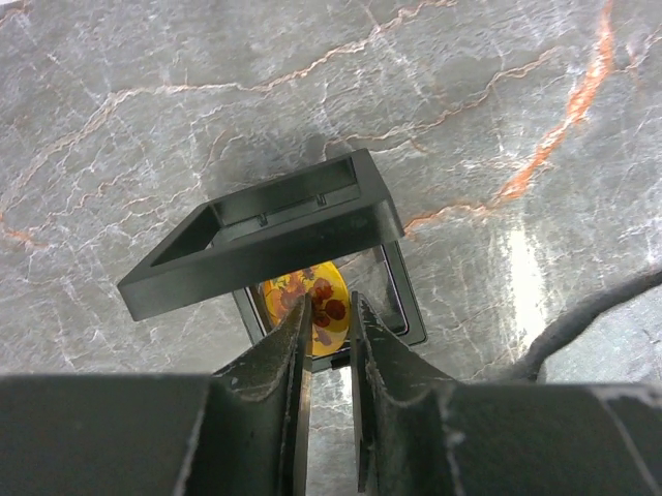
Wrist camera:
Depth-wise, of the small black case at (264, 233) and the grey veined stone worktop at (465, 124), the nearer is the small black case.
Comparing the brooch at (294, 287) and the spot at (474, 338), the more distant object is the spot at (474, 338).
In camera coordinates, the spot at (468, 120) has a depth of 15.3 cm.
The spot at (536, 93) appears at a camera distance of 15.0 cm.
